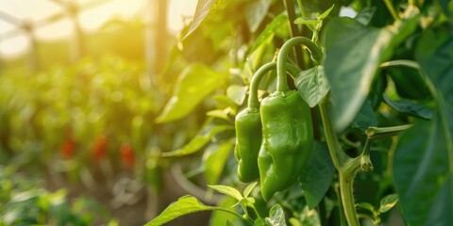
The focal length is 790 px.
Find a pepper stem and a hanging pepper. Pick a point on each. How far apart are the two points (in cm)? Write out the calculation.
Pepper stem: pixel (285, 58), depth: about 75.6 cm
Hanging pepper: pixel (284, 132), depth: about 77.6 cm
Offset in the image plane: about 7.1 cm
Depth offset = 77.6 - 75.6 = 2.0 cm
Straight-line distance = sqrt(offset in the image plane^2 + depth offset^2) = sqrt(7.1^2 + 2.0^2) = 7.4 cm
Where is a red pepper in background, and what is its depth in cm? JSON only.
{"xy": [100, 148], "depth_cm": 243.1}
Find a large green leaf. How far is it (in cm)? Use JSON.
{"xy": [358, 60], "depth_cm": 57.5}
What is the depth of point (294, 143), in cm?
77.7
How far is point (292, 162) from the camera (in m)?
0.780
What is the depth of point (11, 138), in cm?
341.9
